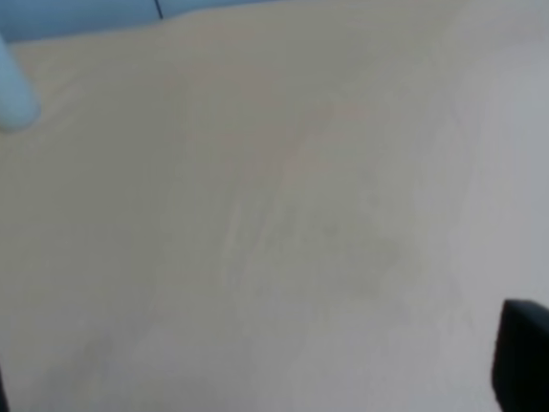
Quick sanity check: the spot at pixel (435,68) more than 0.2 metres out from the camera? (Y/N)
Y

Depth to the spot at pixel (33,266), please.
Depth: 0.459 metres.

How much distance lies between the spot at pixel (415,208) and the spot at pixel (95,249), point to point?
Approximately 0.251 metres.

